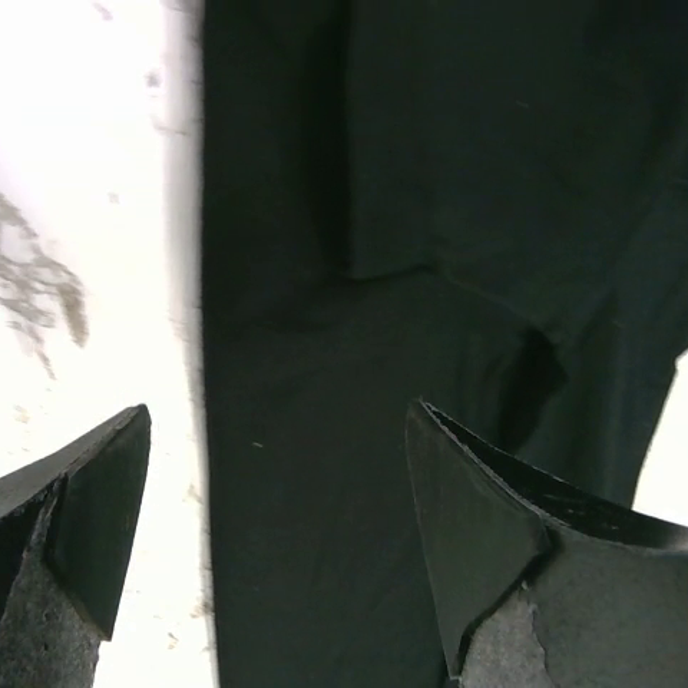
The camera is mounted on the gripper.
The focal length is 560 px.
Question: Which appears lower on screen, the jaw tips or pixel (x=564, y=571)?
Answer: Pixel (x=564, y=571).

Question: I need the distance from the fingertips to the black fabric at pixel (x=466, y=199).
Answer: Roughly 3.8 inches.

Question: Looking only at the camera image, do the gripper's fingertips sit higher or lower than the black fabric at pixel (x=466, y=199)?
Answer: Lower.

